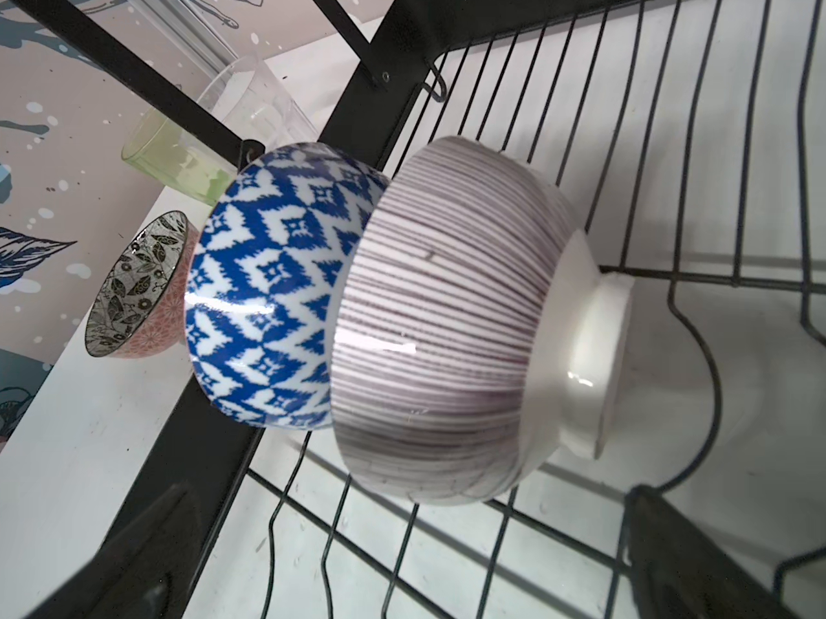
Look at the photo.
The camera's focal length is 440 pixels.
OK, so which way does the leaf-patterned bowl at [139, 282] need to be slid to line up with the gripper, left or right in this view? Right.
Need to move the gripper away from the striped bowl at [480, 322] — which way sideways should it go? Left.
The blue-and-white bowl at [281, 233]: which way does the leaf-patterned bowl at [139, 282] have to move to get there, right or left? Right.
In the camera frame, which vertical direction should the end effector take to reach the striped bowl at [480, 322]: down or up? Up.
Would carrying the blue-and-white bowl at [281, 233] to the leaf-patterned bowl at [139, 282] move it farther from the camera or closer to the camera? Farther.
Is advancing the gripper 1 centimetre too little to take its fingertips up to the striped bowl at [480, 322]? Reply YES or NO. YES.
